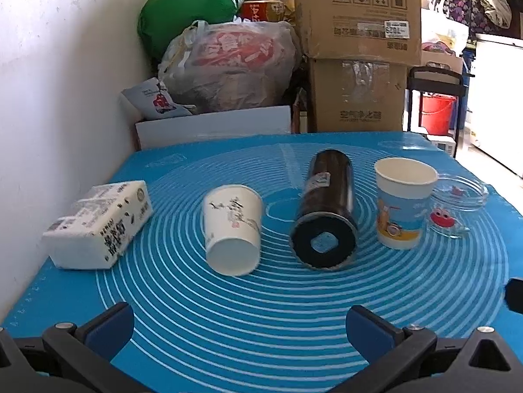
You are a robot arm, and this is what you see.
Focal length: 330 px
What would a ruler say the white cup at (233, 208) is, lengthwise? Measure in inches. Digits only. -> 3.7
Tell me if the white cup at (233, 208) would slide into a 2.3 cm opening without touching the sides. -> No.
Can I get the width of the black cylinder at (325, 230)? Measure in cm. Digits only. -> 5.3
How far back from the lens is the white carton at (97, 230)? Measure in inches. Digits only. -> 12.5
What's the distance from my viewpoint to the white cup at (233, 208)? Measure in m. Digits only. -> 0.321
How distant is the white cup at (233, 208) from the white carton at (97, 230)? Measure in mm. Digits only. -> 144
